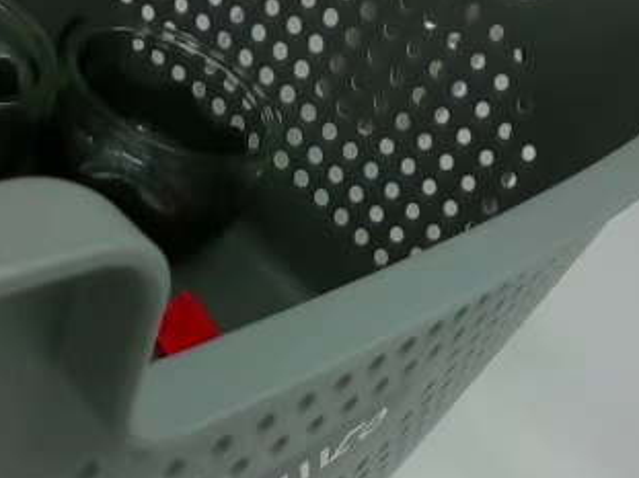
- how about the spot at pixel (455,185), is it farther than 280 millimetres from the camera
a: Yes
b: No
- a: Yes
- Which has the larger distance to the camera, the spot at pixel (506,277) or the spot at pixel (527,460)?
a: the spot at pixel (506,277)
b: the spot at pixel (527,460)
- b: the spot at pixel (527,460)
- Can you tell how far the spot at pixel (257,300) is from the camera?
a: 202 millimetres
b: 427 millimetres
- b: 427 millimetres
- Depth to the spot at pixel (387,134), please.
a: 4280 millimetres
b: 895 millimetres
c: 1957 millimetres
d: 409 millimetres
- d: 409 millimetres
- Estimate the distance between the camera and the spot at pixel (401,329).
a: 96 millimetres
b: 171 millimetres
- b: 171 millimetres
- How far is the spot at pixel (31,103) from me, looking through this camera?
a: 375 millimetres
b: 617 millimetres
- a: 375 millimetres
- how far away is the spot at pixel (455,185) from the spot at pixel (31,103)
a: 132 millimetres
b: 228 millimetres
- a: 132 millimetres
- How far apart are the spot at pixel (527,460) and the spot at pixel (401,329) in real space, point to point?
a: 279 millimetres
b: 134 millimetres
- a: 279 millimetres
